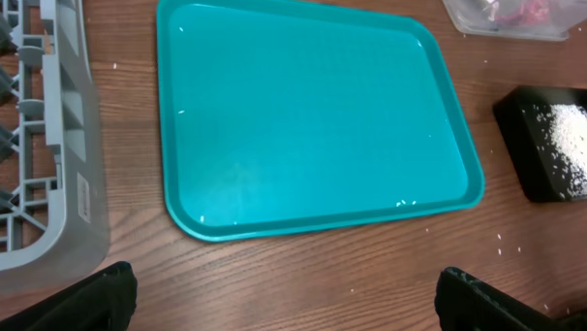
> In gripper-forward terms, how far away is the grey dish rack at x=16, y=264 from the tips?
Options: 28 mm | 13 mm | 58 mm
58 mm
> In gripper-forward terms, how far away is the teal serving tray at x=318, y=141 from the tips?
Options: 163 mm | 93 mm | 282 mm
282 mm
> Where does the teal serving tray at x=318, y=141 sit, left or right, with respect to the gripper?
Options: left | right
right
